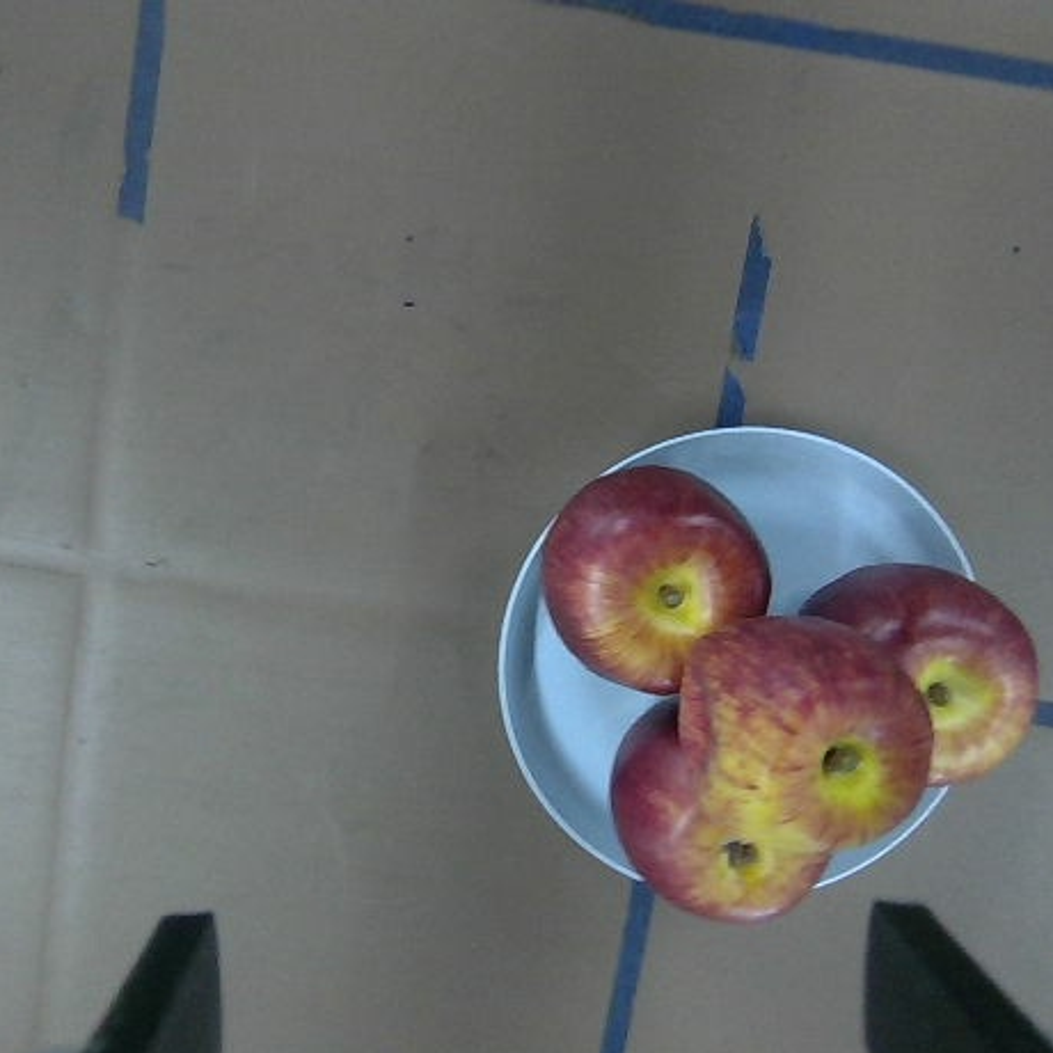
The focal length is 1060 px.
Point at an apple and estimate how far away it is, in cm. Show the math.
Position in the image: (653, 561)
Edge pixels: (567, 644), (729, 499)
Size in pixels = √((729 − 567)² + (644 − 499)²) = 217 px
Physical size ≈ 7.2 cm
Depth = focal length × physical size ÷ size in pixels = 1060 × 7.2 ÷ 217 = 35.2 cm
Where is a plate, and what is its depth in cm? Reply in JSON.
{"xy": [832, 513], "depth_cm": 40.3}
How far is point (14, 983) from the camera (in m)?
0.441
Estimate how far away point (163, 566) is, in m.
0.415
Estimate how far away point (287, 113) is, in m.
0.390
